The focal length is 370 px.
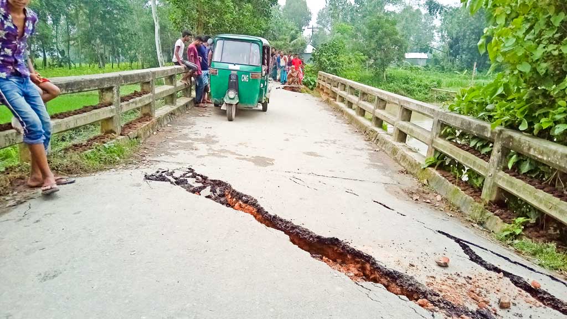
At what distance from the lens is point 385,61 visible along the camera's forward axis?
37406 millimetres

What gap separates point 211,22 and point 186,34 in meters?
6.84

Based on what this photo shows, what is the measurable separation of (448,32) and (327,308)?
67.9 metres

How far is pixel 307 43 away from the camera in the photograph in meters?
52.4

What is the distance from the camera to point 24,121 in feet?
10.4

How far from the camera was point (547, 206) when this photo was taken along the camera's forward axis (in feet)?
10.6

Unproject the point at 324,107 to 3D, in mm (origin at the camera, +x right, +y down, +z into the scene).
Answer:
(1573, -1995, 14133)

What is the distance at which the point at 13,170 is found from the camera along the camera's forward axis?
3766 mm

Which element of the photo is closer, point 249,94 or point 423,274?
point 423,274

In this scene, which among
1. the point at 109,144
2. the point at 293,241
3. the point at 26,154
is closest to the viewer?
the point at 293,241

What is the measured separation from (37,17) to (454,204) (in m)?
4.91

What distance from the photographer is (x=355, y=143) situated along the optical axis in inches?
313

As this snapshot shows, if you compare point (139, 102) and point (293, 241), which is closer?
point (293, 241)

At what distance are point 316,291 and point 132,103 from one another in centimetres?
488

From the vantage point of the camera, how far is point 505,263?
3043 mm

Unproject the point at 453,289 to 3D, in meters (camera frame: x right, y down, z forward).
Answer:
(1.17, 0.89, 2.55)

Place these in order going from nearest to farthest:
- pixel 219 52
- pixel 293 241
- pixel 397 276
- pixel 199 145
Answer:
pixel 397 276
pixel 293 241
pixel 199 145
pixel 219 52

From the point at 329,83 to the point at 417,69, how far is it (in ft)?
120

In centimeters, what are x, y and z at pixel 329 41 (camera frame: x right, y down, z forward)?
(324, -835, 2630)

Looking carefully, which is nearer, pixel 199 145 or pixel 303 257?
pixel 303 257

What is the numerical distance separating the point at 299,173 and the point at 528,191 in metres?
2.68

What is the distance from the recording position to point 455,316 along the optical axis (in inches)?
89.3

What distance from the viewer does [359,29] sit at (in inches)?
1829
